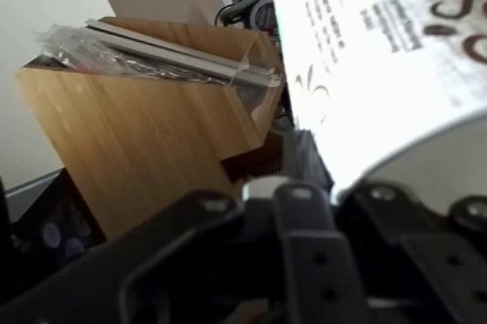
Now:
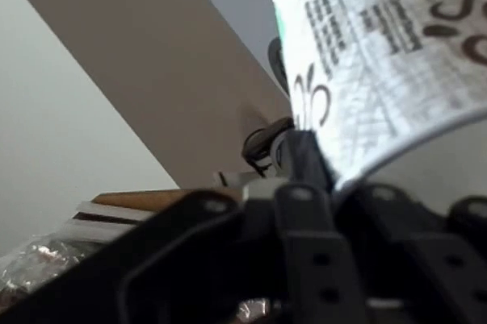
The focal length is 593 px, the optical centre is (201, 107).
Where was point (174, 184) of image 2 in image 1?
hidden
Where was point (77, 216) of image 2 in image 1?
[88, 28]
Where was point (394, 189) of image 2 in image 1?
on the gripper
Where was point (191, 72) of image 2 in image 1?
out of view
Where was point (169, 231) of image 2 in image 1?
on the gripper
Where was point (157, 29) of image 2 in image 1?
out of view
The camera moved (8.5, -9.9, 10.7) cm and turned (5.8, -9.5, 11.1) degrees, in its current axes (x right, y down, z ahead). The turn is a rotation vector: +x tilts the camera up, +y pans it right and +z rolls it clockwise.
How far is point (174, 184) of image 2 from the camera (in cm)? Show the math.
In image 1: hidden, so can't triangulate
Depth ≈ 90.8 cm
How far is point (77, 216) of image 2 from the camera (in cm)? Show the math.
In image 1: (88, 28)
Lens distortion: small
Corrected for the turn = (88, 28) rotated by (-5.8, 9.5, -11.1) degrees = (181, 102)
Shift in y = 102 - 216 = -114 px
Pixels from centre = 102 - 107 = -5 px
Depth = (focal length × move down - pixels from centre × move ahead) / shift = (593 × (-9.9) - (-5) × 10.7) / (-114) = (-5870.7 - (-53.5)) / (-114) = -5817.2 / (-114) = 51.0 cm
